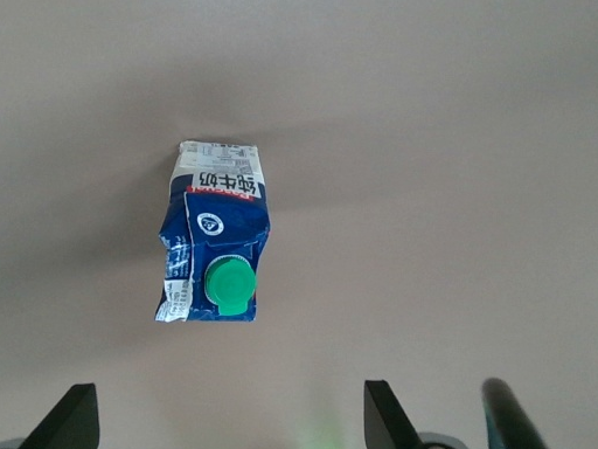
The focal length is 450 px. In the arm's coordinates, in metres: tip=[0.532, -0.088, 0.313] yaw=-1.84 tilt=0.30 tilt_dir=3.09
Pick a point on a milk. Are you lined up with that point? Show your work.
Milk: pixel (217, 251)
Spot straight below the gripper: (227, 240)
Error right in the picture ~ -0.006 m
Error up in the picture ~ -0.007 m
Picture right, in the arm's axes = (cos(yaw), sin(yaw)) = (cos(-1.84), sin(-1.84)) = (-0.266, -0.964)
Picture up, in the arm's axes = (-sin(yaw), cos(yaw)) = (0.964, -0.266)
Move = error right * picture right + error up * picture up = -0.006 * (-0.266, -0.964) + (-0.007) * (0.964, -0.266) = (-0.005, 0.008) m
Target = tip + move = (0.532, -0.088) + (-0.005, 0.008) = (0.527, -0.080) m
Length of the move = sqrt((-0.005)**2 + 0.008**2) = 0.009 m
Lined up (within 0.02 m)? 0.009 < 0.02, so yes
